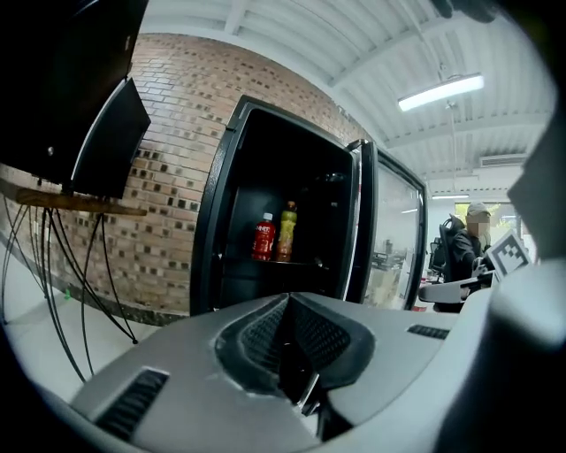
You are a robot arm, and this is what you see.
Prompt: Need depth of point [218, 202] from the camera.
Response: 23.0 cm

Prompt: Give me the direct distance from point [218, 202] to point [334, 120].
Response: 183.3 cm

Prompt: Is point [380, 130] at less than 80 cm from the camera?
Response: no

Prompt: Say how far point [380, 130] is from point [286, 103].
Response: 206.5 cm

Prompt: Let me know how far beyond point [286, 103] point [334, 120] sits along the viewing direction.
Response: 33.3 cm

